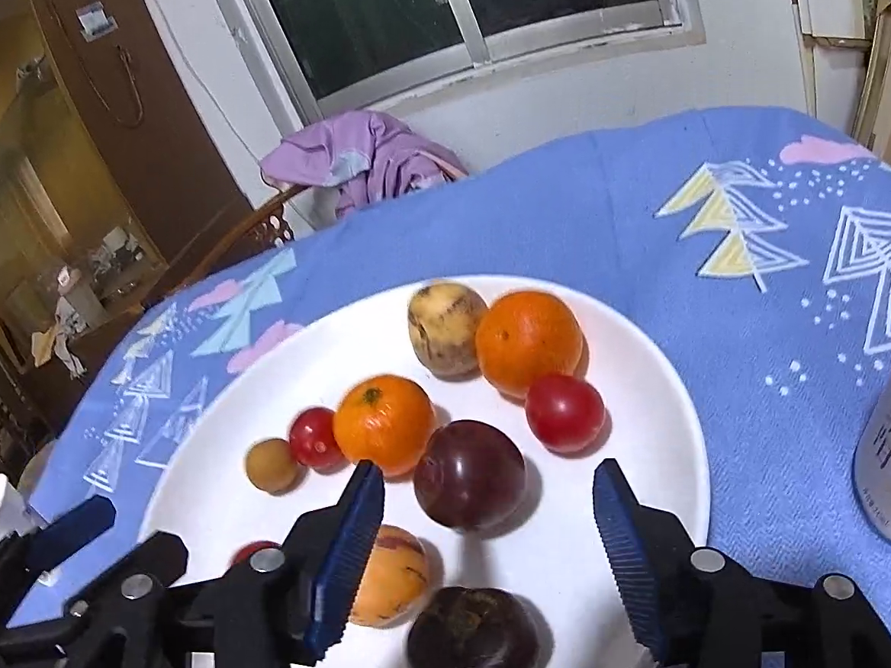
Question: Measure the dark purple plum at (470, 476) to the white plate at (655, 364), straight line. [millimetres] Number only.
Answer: 82

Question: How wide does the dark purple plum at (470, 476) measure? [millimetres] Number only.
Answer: 38

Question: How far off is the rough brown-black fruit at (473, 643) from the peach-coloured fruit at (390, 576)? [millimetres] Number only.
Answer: 39

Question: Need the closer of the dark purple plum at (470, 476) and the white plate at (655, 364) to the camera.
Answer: dark purple plum

